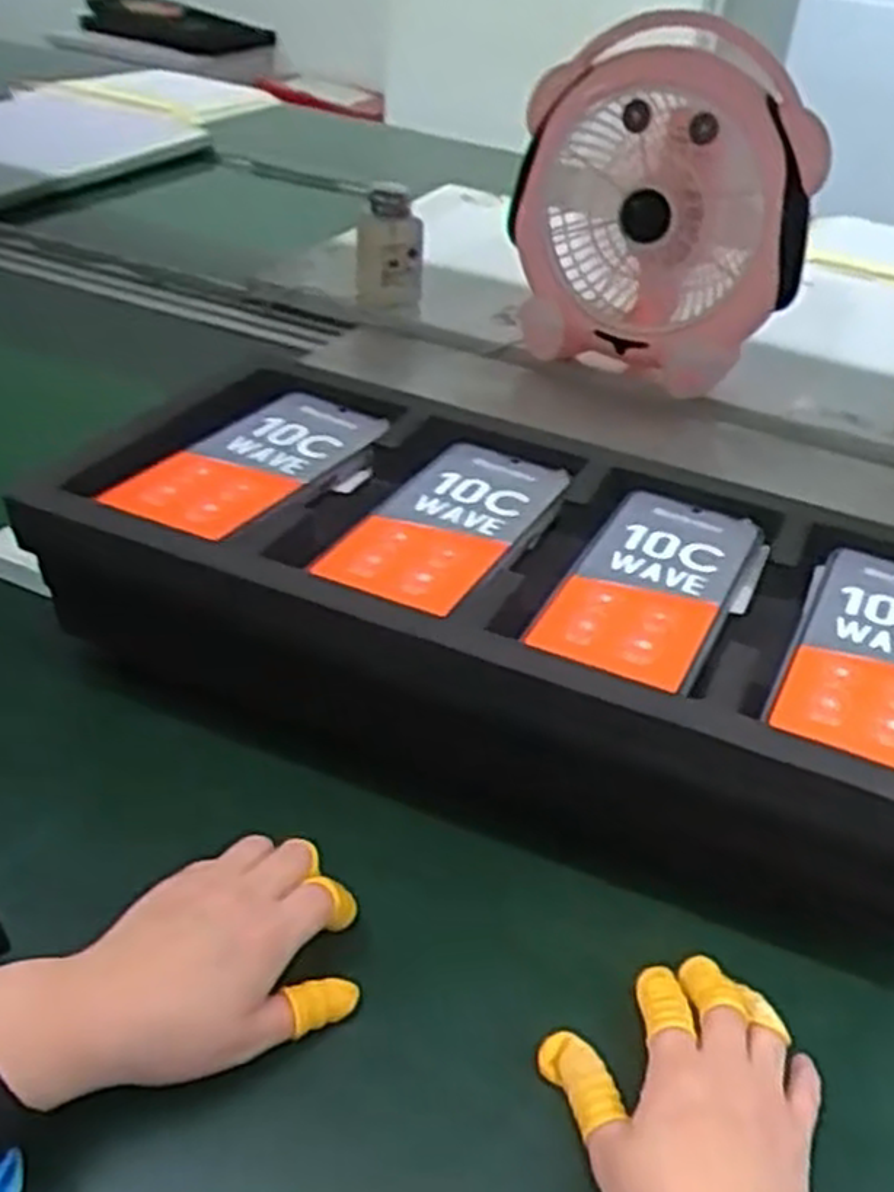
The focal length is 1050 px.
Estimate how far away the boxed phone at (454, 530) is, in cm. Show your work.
Opposite edges: (308, 570), (568, 475)
Real span across the line of sight: about 14.7 cm
Span in the image = sqrt((568 - 308)^2 + (570 - 475)^2) = 277 px
Depth = focal length * real span / span in the image = 1050 * 14.7 / 277 = 55.7 cm
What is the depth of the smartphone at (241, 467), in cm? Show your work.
Opposite edges: (97, 502), (388, 425)
Real span across the line of sight: about 16.6 cm
Span in the image = sqrt((388 - 97)^2 + (502 - 425)^2) = 301 px
Depth = focal length * real span / span in the image = 1050 * 16.6 / 301 = 57.9 cm
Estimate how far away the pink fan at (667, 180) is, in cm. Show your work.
Opposite edges: (677, 9), (680, 399)
Real span across the line of sight: about 33.5 cm
Span in the image = sqrt((680 - 677)^2 + (399 - 9)^2) = 390 px
Depth = focal length * real span / span in the image = 1050 * 33.5 / 390 = 90.2 cm
